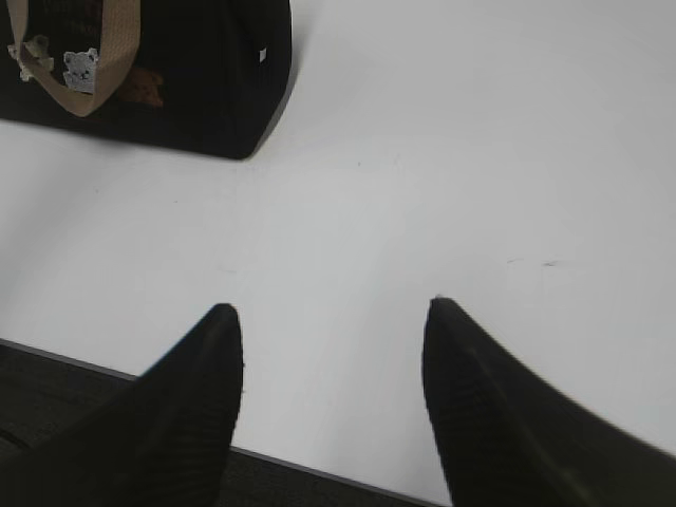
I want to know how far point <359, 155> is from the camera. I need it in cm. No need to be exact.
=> Close to 45 centimeters.
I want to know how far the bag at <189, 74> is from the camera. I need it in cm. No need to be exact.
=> Close to 37 centimeters.
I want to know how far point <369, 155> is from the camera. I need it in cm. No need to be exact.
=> Close to 45 centimeters.
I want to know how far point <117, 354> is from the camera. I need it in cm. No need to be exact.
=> Close to 35 centimeters.
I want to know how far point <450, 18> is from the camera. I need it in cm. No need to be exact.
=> Close to 54 centimeters.
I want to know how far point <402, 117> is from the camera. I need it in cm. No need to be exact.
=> Close to 47 centimeters.
